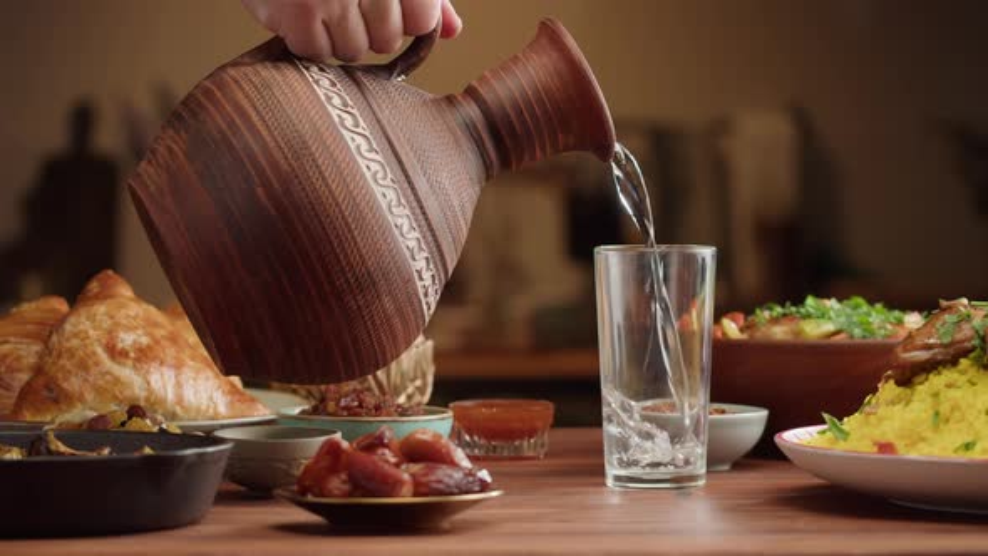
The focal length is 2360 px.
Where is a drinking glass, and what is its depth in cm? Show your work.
Pixel: (655, 362)
Opposite edges: (655, 247), (655, 486)
Size in pixels = 486 − 247 = 239 px
Real size ≈ 14.4 cm
Distance = focal length × real size / size in pixels = 2360 × 14.4 / 239 = 142.2 cm
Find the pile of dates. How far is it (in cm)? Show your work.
Pixel: (392, 468)
Opposite edges: (302, 471), (486, 471)
Size in pixels = 486 − 302 = 184 px
Real size ≈ 9.7 cm
Distance = focal length × real size / size in pixels = 2360 × 9.7 / 184 = 124.4 cm
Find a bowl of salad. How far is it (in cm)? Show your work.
Pixel: (804, 357)
Opposite edges: (712, 382), (921, 324)
Size in pixels = √((921 − 712)² + (382 − 324)²) = 217 px
Real size ≈ 14.7 cm
Distance = focal length × real size / size in pixels = 2360 × 14.7 / 217 = 159.9 cm
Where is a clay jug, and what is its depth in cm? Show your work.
Pixel: (344, 195)
Opposite edges: (169, 278), (591, 74)
Size in pixels = √((591 − 169)² + (278 − 74)²) = 469 px
Real size ≈ 25.1 cm
Distance = focal length × real size / size in pixels = 2360 × 25.1 / 469 = 126.3 cm
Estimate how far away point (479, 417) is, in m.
1.598
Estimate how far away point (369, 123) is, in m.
1.273
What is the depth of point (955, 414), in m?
1.333
